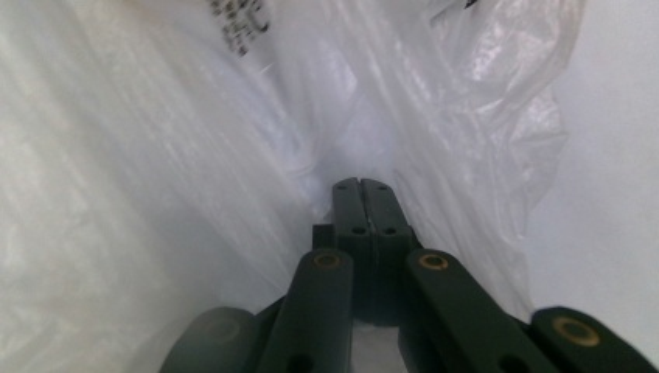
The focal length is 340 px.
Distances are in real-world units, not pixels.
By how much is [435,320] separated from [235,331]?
1.31 inches

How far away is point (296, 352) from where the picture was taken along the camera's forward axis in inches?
1.92

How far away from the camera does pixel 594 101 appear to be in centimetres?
13.2

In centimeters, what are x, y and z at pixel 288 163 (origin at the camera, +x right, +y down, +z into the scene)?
(-1.4, -0.8, 11.9)

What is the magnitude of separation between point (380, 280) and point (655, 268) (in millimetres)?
131

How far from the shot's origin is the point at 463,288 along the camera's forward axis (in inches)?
2.45

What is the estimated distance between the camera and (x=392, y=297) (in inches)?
3.11

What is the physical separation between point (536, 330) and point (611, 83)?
123mm

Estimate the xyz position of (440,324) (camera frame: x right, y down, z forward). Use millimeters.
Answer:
(18, 23, 55)

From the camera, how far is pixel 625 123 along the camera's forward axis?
129 millimetres

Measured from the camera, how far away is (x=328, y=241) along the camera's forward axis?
0.085 metres

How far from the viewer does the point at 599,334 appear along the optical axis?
0.175 feet

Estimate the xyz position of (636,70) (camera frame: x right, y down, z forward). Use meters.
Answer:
(0.117, -0.044, 0.128)

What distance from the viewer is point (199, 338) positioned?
5.3 centimetres

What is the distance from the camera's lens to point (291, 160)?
4.68 inches

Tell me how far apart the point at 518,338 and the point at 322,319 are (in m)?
0.030
